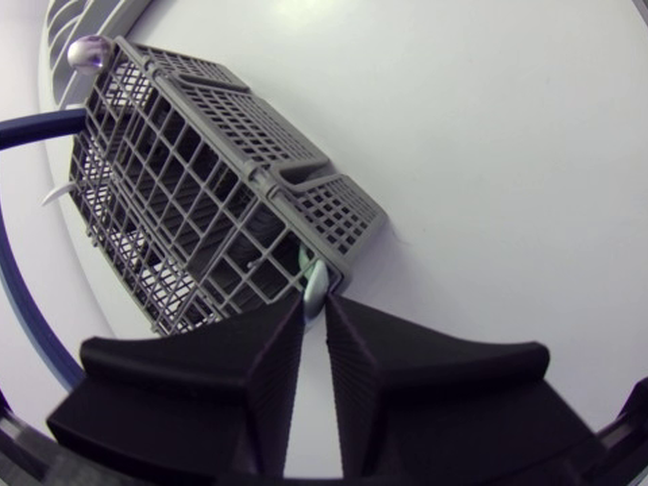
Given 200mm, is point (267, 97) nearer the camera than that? No.
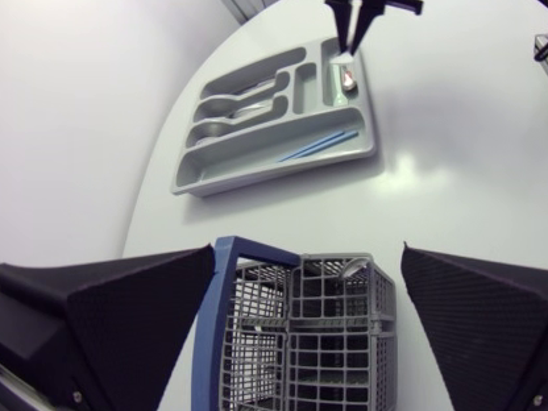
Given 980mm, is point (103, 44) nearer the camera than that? Yes.
